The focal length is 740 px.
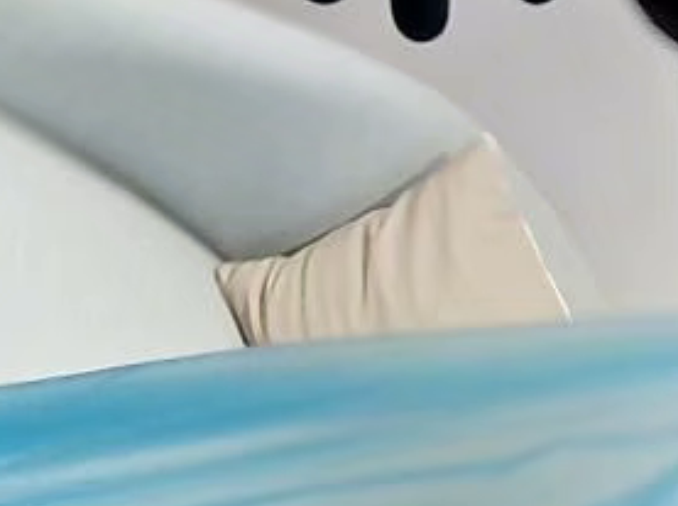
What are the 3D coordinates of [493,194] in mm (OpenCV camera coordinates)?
(169, -64, 800)

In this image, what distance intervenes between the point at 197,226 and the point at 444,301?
0.260m

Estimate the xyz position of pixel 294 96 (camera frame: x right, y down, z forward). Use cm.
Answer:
(-4.2, -15.5, 73.9)

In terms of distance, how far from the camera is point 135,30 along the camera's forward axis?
2.068 ft

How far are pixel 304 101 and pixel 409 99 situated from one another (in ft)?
0.492

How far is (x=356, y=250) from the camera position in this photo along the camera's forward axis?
769 mm

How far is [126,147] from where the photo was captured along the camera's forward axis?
0.696 m

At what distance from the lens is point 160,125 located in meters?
0.690

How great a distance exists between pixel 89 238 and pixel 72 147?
78 millimetres

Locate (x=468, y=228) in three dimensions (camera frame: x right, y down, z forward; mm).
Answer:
(137, -25, 777)

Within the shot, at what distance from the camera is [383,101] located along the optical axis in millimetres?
812

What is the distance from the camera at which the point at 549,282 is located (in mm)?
790

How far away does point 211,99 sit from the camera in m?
0.690

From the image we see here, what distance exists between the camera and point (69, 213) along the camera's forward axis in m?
0.681

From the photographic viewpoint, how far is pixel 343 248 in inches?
30.41
